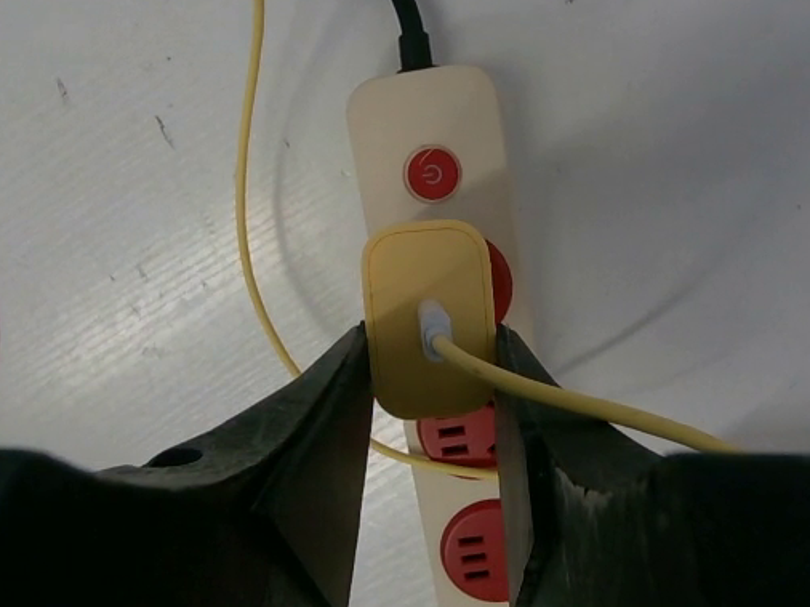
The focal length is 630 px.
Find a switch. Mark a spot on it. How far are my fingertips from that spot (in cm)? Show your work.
Where the fingertips would meet: at (433, 346), depth ≈ 14.9 cm
Switch: at (433, 176), depth ≈ 18.8 cm
Ahead = object depth - fingertip depth = 18.8 - 14.9 = 3.9 cm
Right of the fingertips ≈ -0.2 cm
Down from the fingertips ≈ -4.6 cm
Distance = √(ahead² + right² + down²) = √(3.9² + (-0.2)² + (-4.6)²) = 6.0 cm
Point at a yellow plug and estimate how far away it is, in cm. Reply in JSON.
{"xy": [429, 306], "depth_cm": 13.3}
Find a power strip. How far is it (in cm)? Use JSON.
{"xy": [425, 124], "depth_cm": 18.7}
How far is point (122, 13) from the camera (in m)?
0.21
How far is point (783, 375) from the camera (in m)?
0.23
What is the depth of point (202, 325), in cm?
22.7
